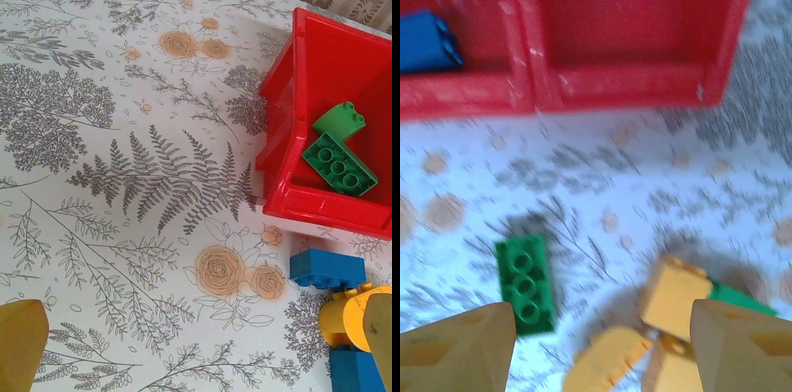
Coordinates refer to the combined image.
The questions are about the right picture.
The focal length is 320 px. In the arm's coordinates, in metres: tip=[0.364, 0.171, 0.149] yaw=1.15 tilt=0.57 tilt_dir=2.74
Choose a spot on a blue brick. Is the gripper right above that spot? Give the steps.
Blue brick: pixel (415, 42)
Spot straight below the gripper: (603, 271)
Offset right in the picture ≈ -0.119 m
Offset up in the picture ≈ 0.151 m
Picture right, in the arm's axes = (cos(yaw), sin(yaw)) = (cos(1.15), sin(1.15)) = (0.408, 0.913)
Picture up, in the arm's axes = (-sin(yaw), cos(yaw)) = (-0.913, 0.408)
Move = offset right × picture right + offset up × picture up = -0.119 × (0.408, 0.913) + 0.151 × (-0.913, 0.408) = (-0.186, -0.047) m
Goal = tip + move = (0.364, 0.171) + (-0.186, -0.047) = (0.178, 0.124) m
Distance to move = √((-0.186)² + (-0.047)²) = 0.192 m
Lined up (within 0.02 m)? 0.192 ≥ 0.02, so no
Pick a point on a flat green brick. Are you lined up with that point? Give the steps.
Flat green brick: pixel (525, 286)
Spot straight below the gripper: (603, 271)
Offset right in the picture ≈ -0.051 m
Offset up in the picture ≈ -0.006 m
Picture right, in the arm's axes = (cos(yaw), sin(yaw)) = (cos(1.15), sin(1.15)) = (0.408, 0.913)
Picture up, in the arm's axes = (-sin(yaw), cos(yaw)) = (-0.913, 0.408)
Move = offset right × picture right + offset up × picture up = -0.051 × (0.408, 0.913) + (-0.006) × (-0.913, 0.408) = (-0.015, -0.049) m
Goal = tip + move = (0.364, 0.171) + (-0.015, -0.049) = (0.349, 0.122) m
Distance to move = √((-0.015)² + (-0.049)²) = 0.051 m
Lined up (within 0.02 m)? 0.051 ≥ 0.02, so no
